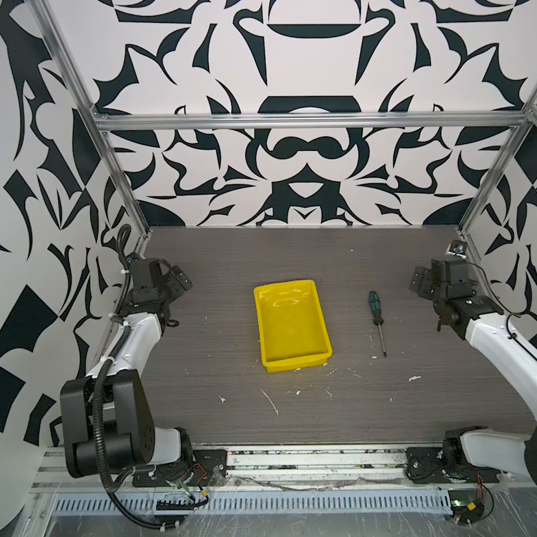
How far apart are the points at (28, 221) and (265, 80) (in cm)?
65.2
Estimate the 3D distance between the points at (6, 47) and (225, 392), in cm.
88.4
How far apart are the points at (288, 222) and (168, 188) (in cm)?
43.7
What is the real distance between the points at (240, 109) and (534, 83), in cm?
78.5
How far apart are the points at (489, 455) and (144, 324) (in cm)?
63.4
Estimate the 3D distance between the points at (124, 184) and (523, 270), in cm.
125.0
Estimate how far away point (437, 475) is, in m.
0.736
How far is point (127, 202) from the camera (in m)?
1.181
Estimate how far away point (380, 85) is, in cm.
89.5
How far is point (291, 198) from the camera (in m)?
1.180
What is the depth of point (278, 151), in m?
1.055
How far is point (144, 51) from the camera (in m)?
0.831
